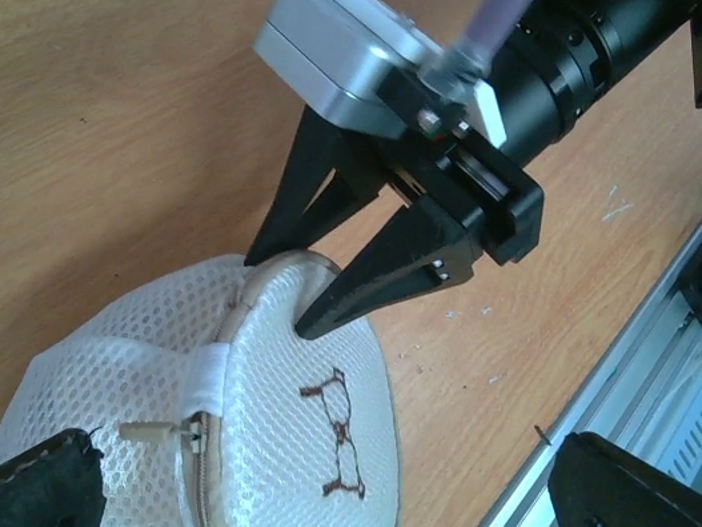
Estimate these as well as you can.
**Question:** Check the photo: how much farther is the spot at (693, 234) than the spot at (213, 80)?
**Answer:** 20.3 cm

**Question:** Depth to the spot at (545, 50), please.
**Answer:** 19.6 cm

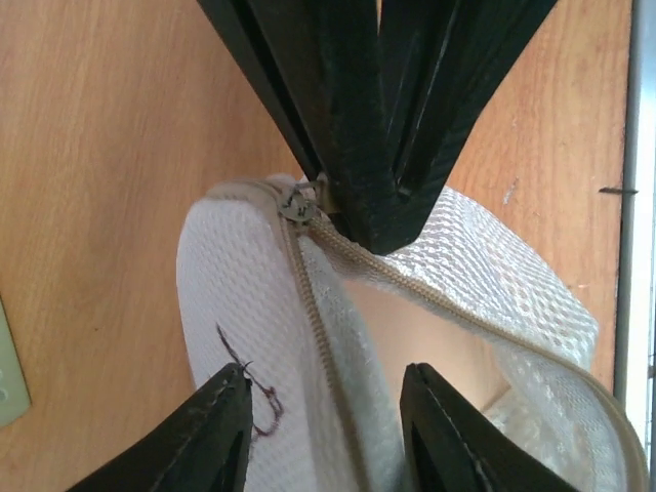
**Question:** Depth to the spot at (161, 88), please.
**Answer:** 30.6 cm

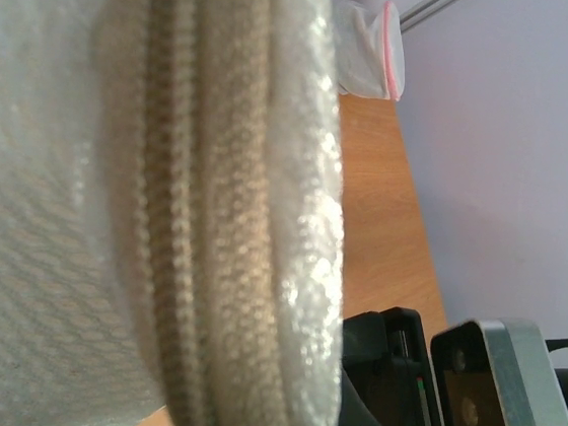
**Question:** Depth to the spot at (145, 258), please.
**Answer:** 6.0 cm

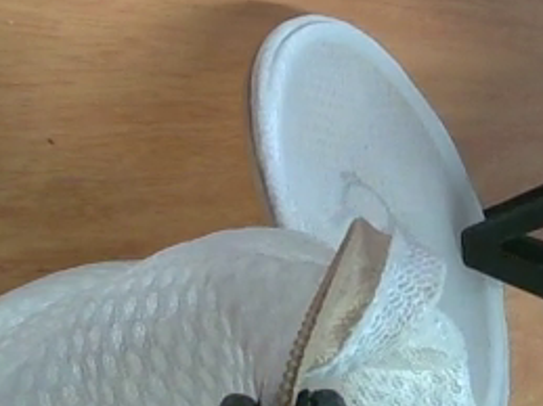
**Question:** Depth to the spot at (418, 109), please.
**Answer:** 32.6 cm

